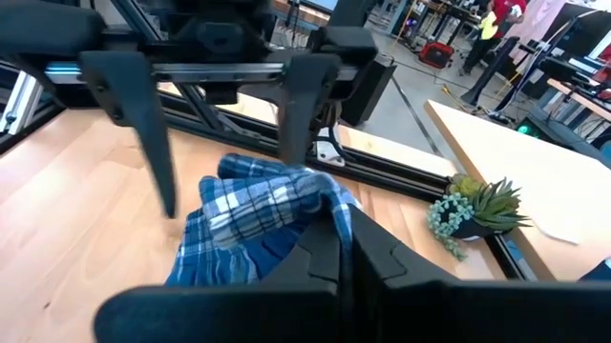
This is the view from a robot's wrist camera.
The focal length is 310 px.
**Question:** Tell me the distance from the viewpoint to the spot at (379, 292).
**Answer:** 2.5 inches

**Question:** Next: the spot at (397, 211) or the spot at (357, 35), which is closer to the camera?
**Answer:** the spot at (357, 35)

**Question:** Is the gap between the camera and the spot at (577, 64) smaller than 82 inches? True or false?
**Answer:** false

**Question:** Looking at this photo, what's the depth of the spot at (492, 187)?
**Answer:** 19.0 inches

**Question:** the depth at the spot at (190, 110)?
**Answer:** 20.3 inches

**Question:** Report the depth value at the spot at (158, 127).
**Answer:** 6.2 inches

